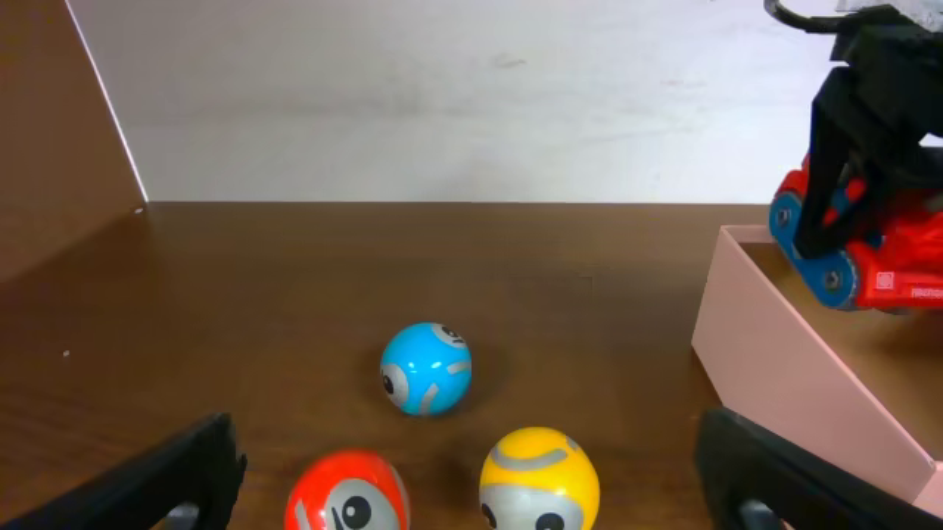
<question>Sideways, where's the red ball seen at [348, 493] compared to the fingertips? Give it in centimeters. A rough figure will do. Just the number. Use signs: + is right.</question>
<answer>-5</answer>
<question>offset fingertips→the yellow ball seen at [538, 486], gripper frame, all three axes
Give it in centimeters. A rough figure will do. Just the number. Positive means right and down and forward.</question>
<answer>[3, 11, 8]</answer>
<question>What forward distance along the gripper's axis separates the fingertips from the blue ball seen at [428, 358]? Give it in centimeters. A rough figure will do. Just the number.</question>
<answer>17</answer>
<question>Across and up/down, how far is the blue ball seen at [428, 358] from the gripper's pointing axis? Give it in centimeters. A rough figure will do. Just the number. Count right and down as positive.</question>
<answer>[-3, 11]</answer>
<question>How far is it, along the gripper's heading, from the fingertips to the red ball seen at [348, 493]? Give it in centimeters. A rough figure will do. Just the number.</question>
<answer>7</answer>
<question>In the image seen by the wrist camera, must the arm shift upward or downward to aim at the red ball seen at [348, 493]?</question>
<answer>down</answer>
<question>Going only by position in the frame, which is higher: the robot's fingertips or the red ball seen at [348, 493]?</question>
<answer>the robot's fingertips</answer>
